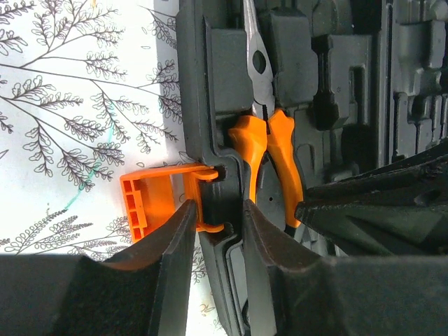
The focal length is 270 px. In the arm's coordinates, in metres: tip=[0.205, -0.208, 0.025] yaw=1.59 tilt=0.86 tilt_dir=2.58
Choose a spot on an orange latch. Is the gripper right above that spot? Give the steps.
Orange latch: at (148, 195)
Where the gripper would land: (218, 205)
Gap right in the picture ≈ -0.033 m
Gap up in the picture ≈ 0.007 m
Picture right, in the arm's axes = (cos(yaw), sin(yaw)) = (cos(1.59), sin(1.59)) = (-0.019, 1.000)
Picture up, in the arm's axes = (-sin(yaw), cos(yaw)) = (-1.000, -0.019)
Move = gap right × picture right + gap up × picture up = -0.033 × (-0.019, 1.000) + 0.007 × (-1.000, -0.019) = (-0.006, -0.033) m
New position = tip + move = (0.205, -0.208) + (-0.006, -0.033) = (0.199, -0.241) m
Length of the move = √((-0.006)² + (-0.033)²) = 0.034 m
Lined up (within 0.02 m)? 0.034 ≥ 0.02, so no
